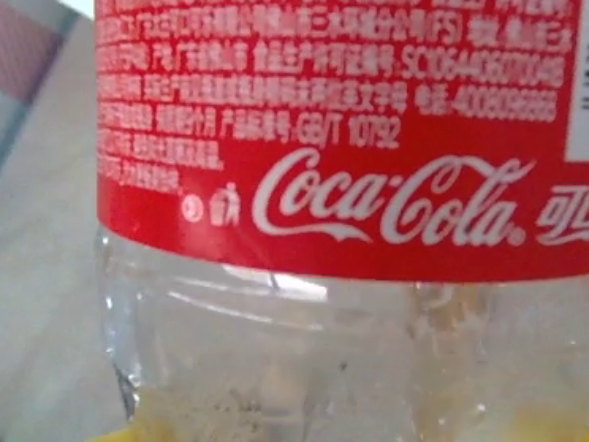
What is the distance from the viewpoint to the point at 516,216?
0.173 feet

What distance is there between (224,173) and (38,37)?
0.748m

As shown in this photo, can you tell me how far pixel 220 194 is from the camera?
5.5 centimetres

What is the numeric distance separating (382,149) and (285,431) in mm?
27

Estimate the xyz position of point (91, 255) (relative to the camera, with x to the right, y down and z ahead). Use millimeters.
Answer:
(-167, 29, 522)

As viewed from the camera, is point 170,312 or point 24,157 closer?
point 170,312

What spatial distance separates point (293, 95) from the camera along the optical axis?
51 mm

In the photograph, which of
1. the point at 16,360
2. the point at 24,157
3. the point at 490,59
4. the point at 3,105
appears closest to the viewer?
the point at 490,59

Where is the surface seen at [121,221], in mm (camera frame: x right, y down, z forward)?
(-18, 0, 65)

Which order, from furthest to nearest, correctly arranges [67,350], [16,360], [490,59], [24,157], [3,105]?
[3,105] > [24,157] > [16,360] > [67,350] > [490,59]

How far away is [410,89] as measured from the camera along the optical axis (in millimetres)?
50

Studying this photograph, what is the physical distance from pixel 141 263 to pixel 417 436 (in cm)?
3.1

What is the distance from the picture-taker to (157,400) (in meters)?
0.065

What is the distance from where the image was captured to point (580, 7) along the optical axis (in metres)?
0.052

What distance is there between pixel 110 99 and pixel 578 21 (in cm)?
4.7

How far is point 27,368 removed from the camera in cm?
52.5

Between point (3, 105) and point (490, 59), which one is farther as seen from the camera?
point (3, 105)

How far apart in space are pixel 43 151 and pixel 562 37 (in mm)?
637

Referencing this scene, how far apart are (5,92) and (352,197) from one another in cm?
75.1

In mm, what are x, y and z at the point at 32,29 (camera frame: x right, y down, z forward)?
(-293, -215, 710)

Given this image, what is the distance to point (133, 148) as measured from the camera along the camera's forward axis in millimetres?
63

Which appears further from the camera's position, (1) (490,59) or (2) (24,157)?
(2) (24,157)

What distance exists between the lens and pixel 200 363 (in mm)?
61
